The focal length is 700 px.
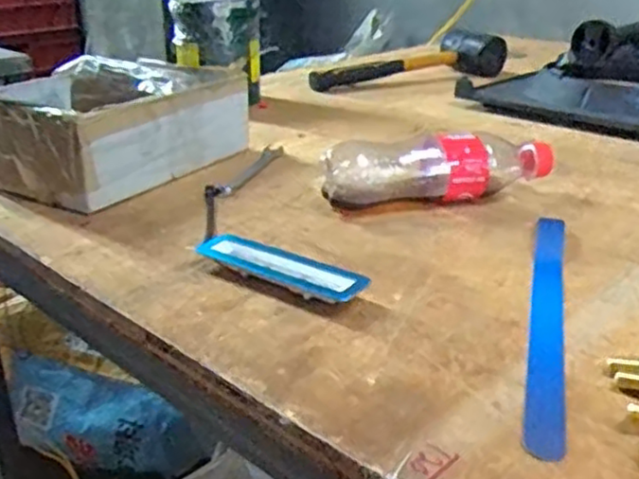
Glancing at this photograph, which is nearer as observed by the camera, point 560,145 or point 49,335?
point 560,145

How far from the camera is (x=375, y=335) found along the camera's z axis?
38.7 centimetres

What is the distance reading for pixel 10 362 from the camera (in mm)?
1147

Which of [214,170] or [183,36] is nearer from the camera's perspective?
[214,170]

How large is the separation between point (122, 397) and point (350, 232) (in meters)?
0.773

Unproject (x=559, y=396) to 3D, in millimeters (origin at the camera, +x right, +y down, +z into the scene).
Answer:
(115, 75, 338)

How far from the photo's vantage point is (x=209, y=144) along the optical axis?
2.067 feet

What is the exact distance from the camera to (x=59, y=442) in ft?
3.782

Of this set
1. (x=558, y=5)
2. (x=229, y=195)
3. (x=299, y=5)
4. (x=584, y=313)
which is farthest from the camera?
(x=299, y=5)

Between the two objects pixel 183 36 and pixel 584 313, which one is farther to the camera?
pixel 183 36

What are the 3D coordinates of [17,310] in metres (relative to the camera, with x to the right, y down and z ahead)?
(-0.495, 0.117, 1.128)

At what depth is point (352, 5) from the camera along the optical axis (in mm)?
1498

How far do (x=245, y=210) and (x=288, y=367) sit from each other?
215 millimetres

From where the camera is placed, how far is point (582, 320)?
15.97 inches

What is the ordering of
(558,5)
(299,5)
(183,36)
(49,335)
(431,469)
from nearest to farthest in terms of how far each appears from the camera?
(431,469) < (183,36) < (49,335) < (558,5) < (299,5)

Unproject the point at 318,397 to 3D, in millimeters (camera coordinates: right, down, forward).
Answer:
(-1, 76, 338)

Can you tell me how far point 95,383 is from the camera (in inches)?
45.46

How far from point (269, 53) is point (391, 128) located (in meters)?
0.787

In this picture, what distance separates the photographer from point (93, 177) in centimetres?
51.9

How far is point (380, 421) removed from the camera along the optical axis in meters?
0.320

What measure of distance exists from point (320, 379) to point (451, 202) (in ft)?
0.827

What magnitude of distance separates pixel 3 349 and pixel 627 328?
3.362 ft

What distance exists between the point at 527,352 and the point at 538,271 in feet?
0.326
